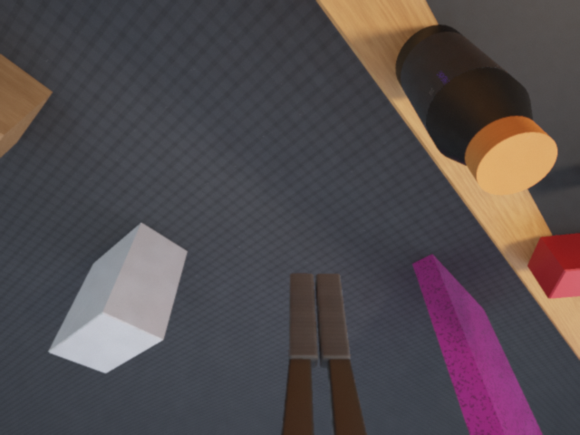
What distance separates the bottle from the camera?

16 cm.

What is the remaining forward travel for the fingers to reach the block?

12 cm.

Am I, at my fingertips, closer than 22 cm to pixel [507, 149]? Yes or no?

Yes.

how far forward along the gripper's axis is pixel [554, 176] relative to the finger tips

15 cm.

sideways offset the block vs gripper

Right 22 cm.

